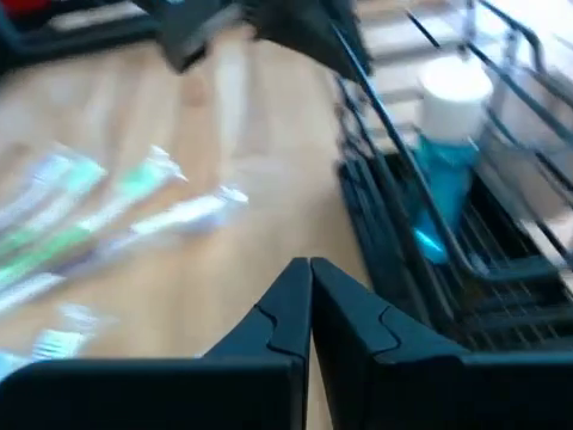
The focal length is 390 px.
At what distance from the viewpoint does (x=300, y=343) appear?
6.2cm

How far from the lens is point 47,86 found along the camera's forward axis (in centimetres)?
44.0

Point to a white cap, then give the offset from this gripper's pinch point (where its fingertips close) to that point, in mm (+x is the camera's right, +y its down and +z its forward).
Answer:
(456, 94), offset (50, -59, 24)

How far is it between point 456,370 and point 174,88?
401 millimetres

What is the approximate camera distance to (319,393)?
0.542 feet

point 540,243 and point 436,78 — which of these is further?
point 540,243

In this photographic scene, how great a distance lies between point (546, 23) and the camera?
14.60 inches

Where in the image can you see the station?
[472,252]

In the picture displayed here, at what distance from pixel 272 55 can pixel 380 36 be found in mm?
113

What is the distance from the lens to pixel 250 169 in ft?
0.93

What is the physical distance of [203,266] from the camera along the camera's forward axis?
0.22m

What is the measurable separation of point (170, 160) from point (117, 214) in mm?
62

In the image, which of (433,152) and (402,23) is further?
(402,23)

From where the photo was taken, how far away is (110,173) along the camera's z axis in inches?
11.84

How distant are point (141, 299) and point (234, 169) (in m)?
0.12

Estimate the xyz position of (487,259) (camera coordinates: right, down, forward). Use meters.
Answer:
(0.099, 0.022, 0.192)

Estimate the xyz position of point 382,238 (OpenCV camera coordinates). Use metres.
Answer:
(0.049, 0.012, 0.202)

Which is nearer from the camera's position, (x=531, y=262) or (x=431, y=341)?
(x=431, y=341)

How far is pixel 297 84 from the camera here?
14.10 inches
